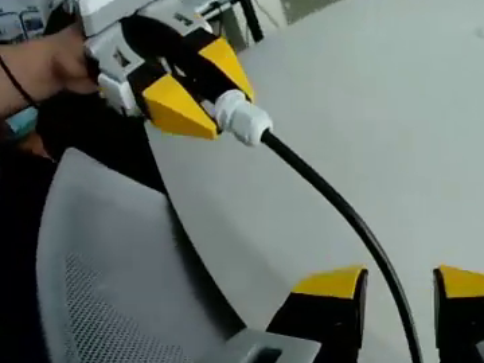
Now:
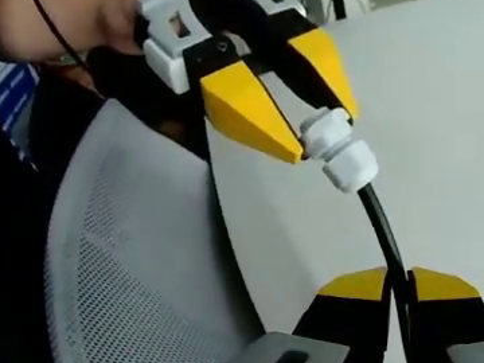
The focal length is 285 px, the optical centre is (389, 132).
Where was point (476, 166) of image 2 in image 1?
[401, 132]
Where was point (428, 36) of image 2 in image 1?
[340, 37]
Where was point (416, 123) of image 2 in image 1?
[340, 111]
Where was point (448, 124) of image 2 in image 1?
[369, 105]
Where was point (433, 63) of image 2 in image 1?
[348, 58]
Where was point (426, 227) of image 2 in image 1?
[368, 194]
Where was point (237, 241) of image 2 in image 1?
[206, 254]
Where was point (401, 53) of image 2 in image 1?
[317, 56]
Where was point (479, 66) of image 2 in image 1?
[390, 50]
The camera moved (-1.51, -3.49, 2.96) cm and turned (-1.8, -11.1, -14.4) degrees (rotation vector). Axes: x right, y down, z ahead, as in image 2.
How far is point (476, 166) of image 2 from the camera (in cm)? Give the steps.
In image 1: (401, 132)
Lens distortion: small
Without the rotation = (401, 132) rotated by (1.8, 11.1, 14.4) degrees = (458, 133)
Shift in y = 133 - 166 = -33 px
Pixels from centre = 133 - 132 = 1 px
Depth = (focal length · move down - pixels from centre · move ahead) / shift = (285 · (-3.49) - 1 · 2.96) / (-33) = (-994.65 - 2.96) / (-33) = -997.61 / (-33) = 30.2 cm
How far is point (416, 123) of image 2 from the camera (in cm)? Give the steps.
In image 1: (340, 111)
Lens distortion: small
Without the rotation = (340, 111) rotated by (1.8, 11.1, 14.4) degrees = (403, 98)
Shift in y = 98 - 123 = -25 px
Pixels from centre = 98 - 132 = -34 px
Depth = (focal length · move down - pixels from centre · move ahead) / shift = (285 · (-3.49) - (-34) · 2.96) / (-25) = (-994.65 - (-100.64)) / (-25) = -894.01 / (-25) = 35.8 cm
